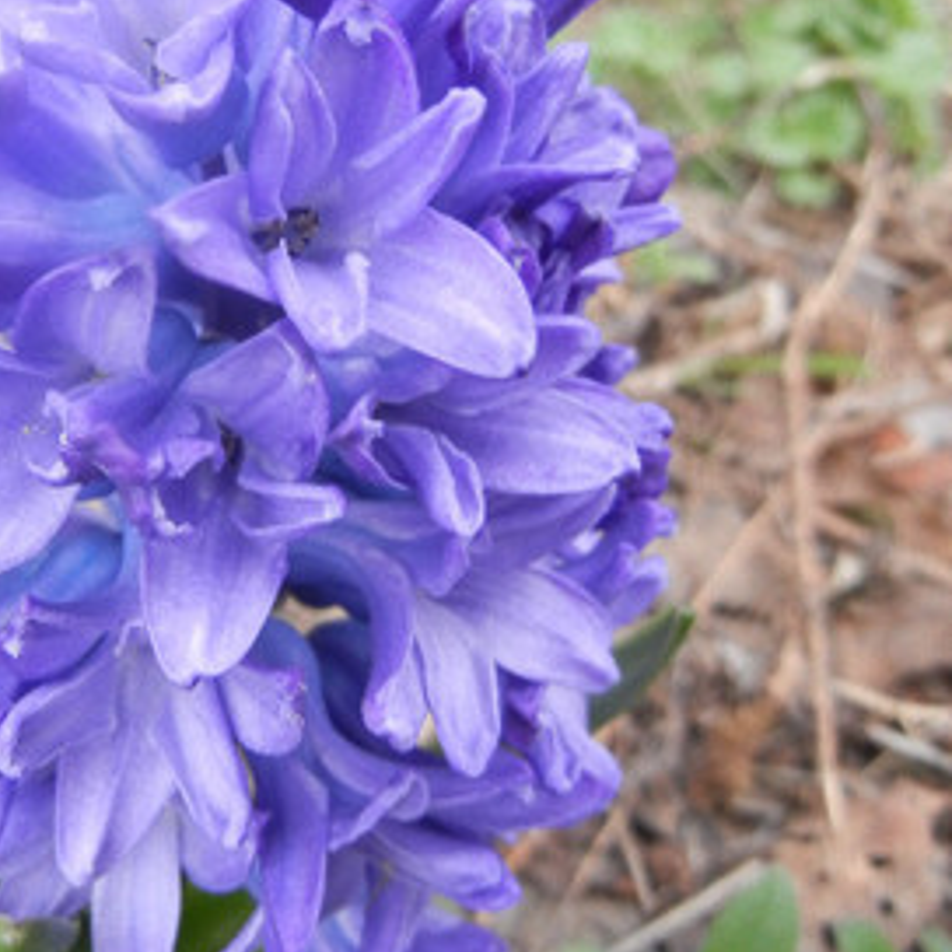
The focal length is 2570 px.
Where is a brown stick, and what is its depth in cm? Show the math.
Position in the image: (810, 484)
Edges: (831, 820), (873, 148)
Span in pixels = √((873 − 831)² + (820 − 148)²) = 673 px
Actual span ≈ 9.7 cm
Distance from the camera = focal length × actual span ÷ span in pixels = 2570 × 9.7 ÷ 673 = 37.0 cm
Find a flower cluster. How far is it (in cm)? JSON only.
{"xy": [239, 404], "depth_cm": 19.4}
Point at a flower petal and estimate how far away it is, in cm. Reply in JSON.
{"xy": [138, 922], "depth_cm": 21.1}
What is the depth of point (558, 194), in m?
0.205
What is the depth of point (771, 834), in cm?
30.6
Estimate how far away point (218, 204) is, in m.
0.193
